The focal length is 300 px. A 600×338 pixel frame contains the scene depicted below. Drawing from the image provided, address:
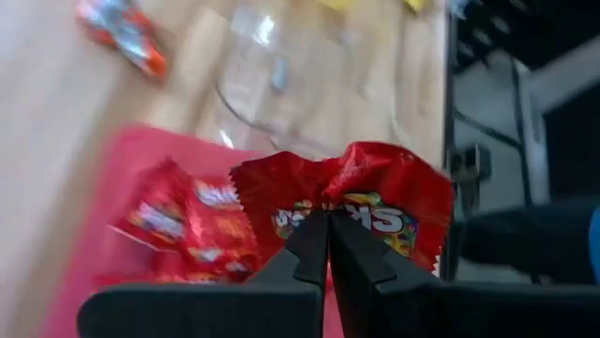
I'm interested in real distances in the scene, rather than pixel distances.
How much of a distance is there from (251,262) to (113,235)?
0.117 metres

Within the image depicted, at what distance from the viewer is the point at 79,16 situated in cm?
28.8

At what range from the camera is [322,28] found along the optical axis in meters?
0.409

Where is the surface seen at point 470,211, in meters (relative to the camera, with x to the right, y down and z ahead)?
(0.215, 0.051, 0.386)

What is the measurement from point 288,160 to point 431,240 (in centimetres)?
6.1

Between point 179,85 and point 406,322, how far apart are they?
317 millimetres

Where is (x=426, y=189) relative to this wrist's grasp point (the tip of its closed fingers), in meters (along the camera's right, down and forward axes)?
(0.034, -0.013, -0.002)

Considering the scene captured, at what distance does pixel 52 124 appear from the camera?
0.838 ft

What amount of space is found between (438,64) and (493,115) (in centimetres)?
188.1

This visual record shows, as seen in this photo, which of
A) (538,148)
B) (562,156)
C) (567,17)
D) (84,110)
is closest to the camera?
(84,110)

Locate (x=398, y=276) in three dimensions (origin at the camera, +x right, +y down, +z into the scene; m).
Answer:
(0.020, 0.021, 0.062)

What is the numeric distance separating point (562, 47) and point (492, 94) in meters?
0.513

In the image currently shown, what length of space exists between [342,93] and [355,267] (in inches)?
13.58

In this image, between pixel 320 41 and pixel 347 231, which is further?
pixel 320 41

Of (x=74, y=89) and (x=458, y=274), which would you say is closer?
(x=74, y=89)

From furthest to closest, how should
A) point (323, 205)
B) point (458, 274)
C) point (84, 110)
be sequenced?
point (458, 274)
point (84, 110)
point (323, 205)

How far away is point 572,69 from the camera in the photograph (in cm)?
218.7

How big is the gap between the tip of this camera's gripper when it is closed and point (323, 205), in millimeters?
7

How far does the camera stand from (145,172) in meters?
0.273

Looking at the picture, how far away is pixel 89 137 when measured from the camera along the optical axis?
26.4 centimetres

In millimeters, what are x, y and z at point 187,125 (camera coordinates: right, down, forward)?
(-113, -46, 301)

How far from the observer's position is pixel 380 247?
75 millimetres

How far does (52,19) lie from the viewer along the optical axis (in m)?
0.278

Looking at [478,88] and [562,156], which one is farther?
[478,88]

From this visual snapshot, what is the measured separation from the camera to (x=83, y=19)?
0.274 meters

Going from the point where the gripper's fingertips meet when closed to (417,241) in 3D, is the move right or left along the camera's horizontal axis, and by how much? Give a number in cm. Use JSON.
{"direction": "right", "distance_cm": 3.3}

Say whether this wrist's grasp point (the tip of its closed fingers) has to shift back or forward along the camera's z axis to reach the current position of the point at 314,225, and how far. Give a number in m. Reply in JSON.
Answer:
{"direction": "back", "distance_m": 0.021}
